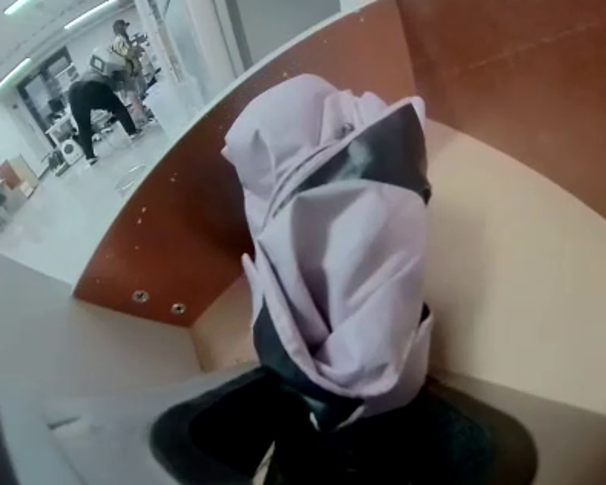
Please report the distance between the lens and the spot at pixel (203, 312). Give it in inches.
7.3 inches

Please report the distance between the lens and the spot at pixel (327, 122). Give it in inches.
2.7 inches

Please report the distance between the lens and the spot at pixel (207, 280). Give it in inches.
6.6 inches

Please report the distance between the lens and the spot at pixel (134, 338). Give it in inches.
5.6 inches

